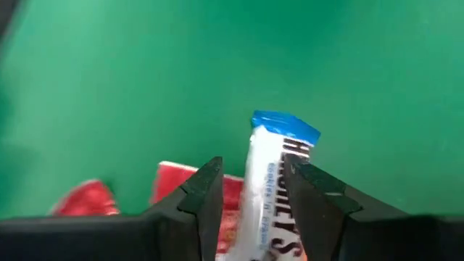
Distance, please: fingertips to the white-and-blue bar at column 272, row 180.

1.2cm.

